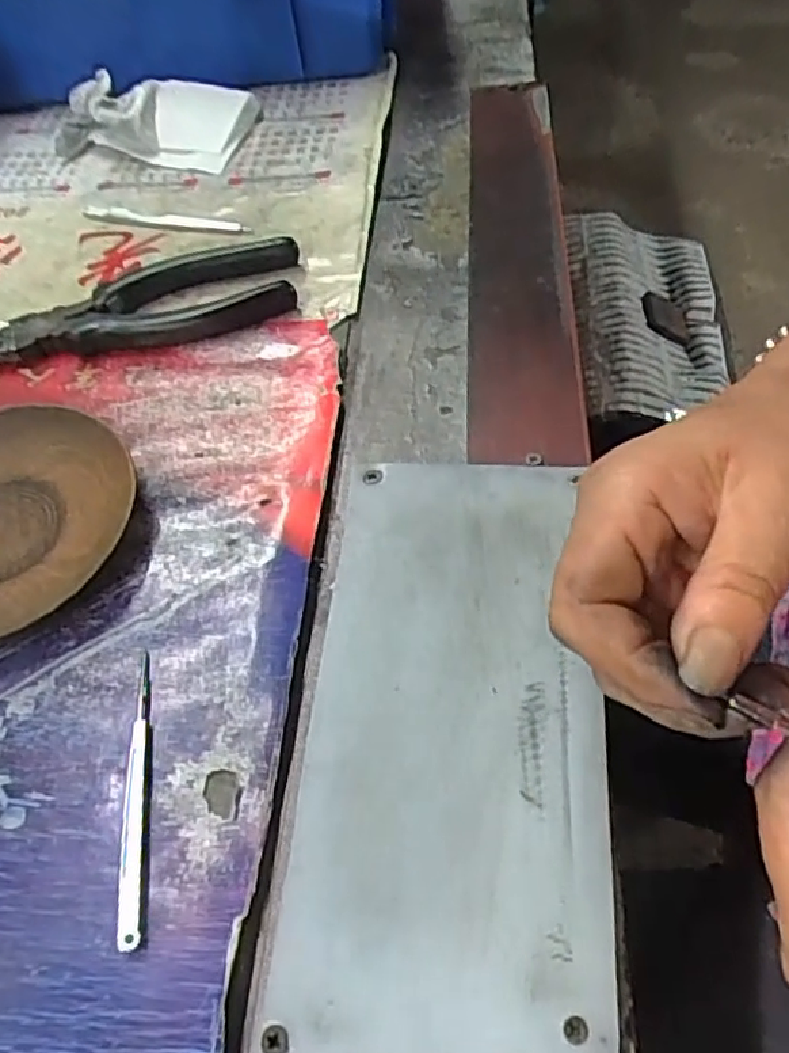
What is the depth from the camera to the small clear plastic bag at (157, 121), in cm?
48.9
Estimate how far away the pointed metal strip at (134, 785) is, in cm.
24.9
